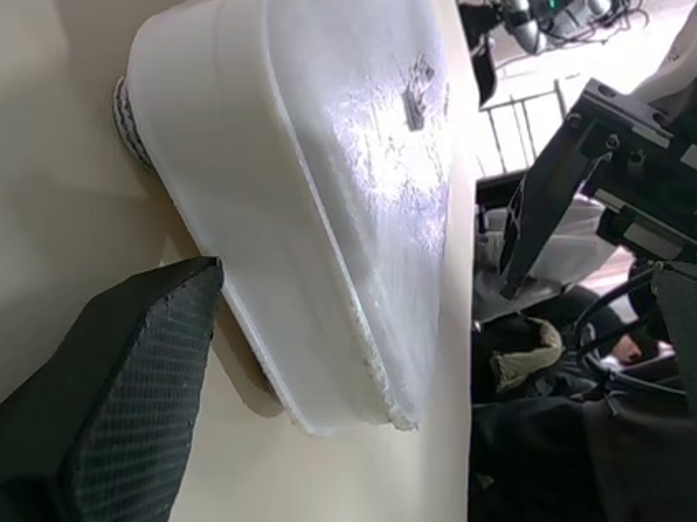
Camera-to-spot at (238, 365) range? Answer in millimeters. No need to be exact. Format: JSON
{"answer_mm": 118}
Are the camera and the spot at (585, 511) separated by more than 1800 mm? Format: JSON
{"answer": false}
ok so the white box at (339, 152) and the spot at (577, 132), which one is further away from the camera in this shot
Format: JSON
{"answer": "spot at (577, 132)"}
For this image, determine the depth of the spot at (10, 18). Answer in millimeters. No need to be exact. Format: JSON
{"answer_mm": 85}
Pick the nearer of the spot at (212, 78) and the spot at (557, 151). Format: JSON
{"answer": "spot at (212, 78)"}
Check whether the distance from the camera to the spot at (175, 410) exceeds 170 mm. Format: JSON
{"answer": false}
